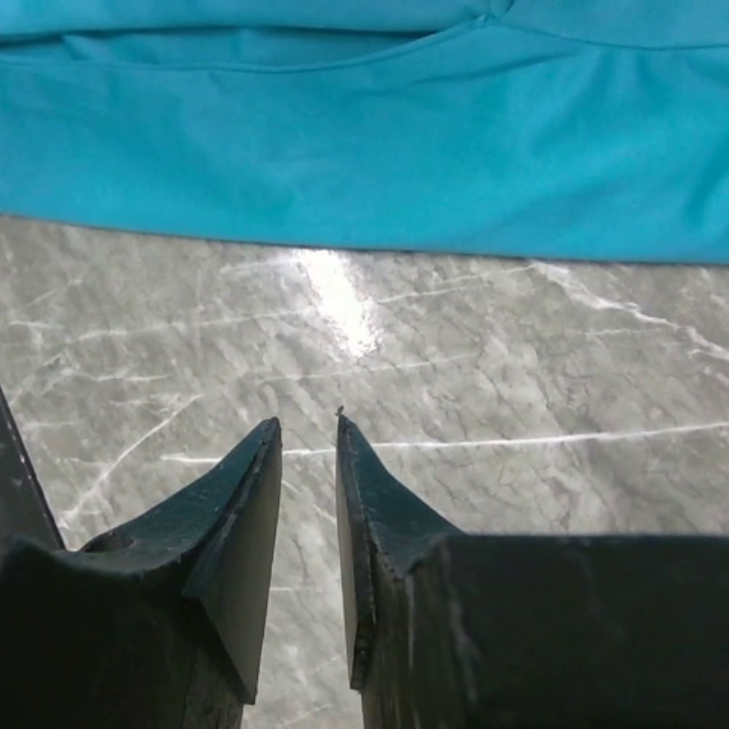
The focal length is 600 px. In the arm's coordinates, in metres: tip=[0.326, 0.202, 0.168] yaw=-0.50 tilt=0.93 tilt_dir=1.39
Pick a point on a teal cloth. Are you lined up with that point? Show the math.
Teal cloth: at (597, 129)
Where the gripper would land, going straight down: (444, 394)
Gap right in the image ~ 0.068 m
Gap up in the image ~ 0.115 m
Image right, in the arm's axes = (cos(yaw), sin(yaw)) = (cos(-0.50), sin(-0.50)) = (0.878, -0.479)
Image up, in the arm's axes = (-sin(yaw), cos(yaw)) = (0.479, 0.878)
Move = gap right * image right + gap up * image up = 0.068 * (0.878, -0.479) + 0.115 * (0.479, 0.878) = (0.115, 0.068) m
New position = tip + move = (0.326, 0.202) + (0.115, 0.068) = (0.441, 0.270) m
Distance to move = sqrt(0.115**2 + 0.068**2) = 0.134 m
Lined up (within 0.02 m)? 0.134 >= 0.02, so no
